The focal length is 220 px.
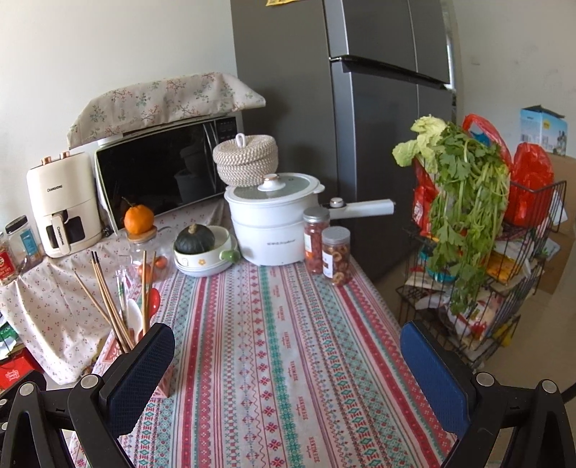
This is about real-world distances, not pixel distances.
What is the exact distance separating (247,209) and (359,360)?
0.393 metres

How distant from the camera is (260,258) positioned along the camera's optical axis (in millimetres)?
653

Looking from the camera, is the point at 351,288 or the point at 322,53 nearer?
the point at 351,288

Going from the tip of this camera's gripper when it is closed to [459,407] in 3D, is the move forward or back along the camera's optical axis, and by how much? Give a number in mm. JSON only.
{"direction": "back", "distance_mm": 74}

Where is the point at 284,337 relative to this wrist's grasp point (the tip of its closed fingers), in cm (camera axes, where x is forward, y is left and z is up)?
(33.8, 0.9, -13.8)

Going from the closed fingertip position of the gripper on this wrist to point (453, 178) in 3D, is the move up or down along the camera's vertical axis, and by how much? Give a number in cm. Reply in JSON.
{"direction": "up", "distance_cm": 12.2}

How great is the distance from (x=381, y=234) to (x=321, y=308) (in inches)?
20.61

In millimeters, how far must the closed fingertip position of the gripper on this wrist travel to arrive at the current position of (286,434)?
279

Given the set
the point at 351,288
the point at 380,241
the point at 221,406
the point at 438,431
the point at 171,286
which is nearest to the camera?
the point at 438,431

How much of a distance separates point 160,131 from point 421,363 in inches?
31.38

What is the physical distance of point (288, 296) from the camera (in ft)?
1.867

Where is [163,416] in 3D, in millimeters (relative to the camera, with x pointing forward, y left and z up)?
(315, 197, -273)

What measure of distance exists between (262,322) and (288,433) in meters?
0.241

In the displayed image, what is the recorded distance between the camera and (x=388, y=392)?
12.88 inches

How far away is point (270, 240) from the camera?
61.7cm

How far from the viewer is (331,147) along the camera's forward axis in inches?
30.51

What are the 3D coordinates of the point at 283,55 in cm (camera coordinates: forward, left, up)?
(75.5, 1.9, 64.4)

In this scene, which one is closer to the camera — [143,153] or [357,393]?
[357,393]

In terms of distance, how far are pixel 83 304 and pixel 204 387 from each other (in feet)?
2.016

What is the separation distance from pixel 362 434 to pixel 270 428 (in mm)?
126

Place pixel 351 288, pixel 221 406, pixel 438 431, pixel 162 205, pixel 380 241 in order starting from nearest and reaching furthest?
pixel 438 431
pixel 221 406
pixel 351 288
pixel 162 205
pixel 380 241

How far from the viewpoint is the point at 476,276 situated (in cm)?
33.9

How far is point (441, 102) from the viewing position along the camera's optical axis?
1.019 metres

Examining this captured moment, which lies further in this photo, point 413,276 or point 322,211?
point 413,276

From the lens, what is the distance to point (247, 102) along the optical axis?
73.6 centimetres

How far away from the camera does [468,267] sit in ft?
1.150

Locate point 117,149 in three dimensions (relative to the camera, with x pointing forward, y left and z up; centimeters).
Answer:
(59.0, 47.2, 25.3)
